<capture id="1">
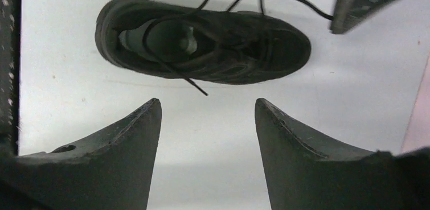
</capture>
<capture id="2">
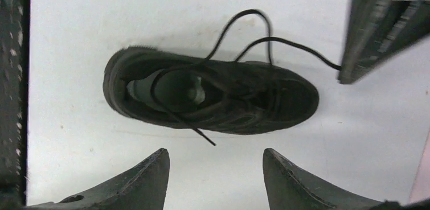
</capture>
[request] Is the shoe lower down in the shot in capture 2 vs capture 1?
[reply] yes
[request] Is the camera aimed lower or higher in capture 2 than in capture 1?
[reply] higher
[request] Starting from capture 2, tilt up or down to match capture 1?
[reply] down
